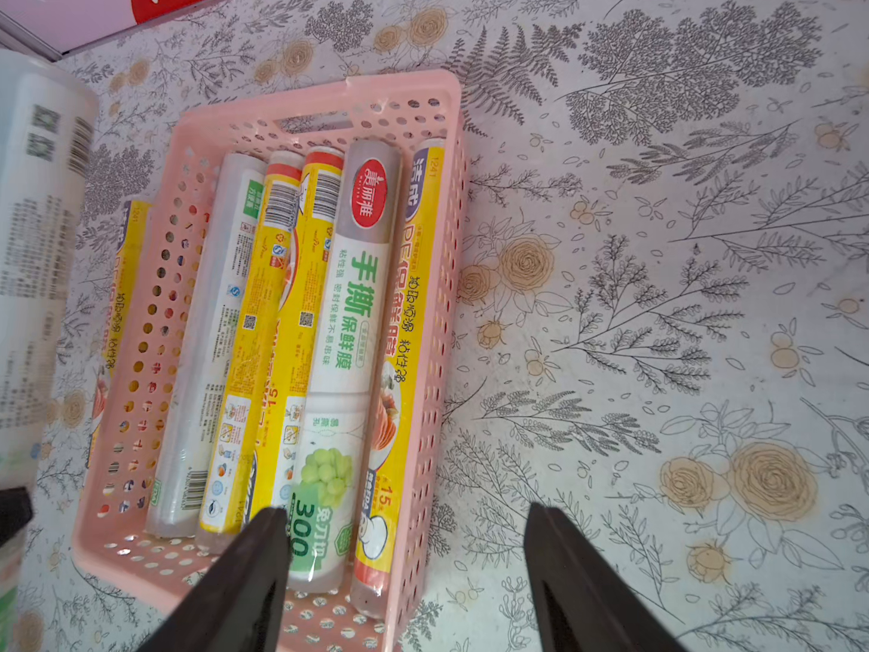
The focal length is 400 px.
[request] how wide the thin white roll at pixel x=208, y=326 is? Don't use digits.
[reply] four centimetres
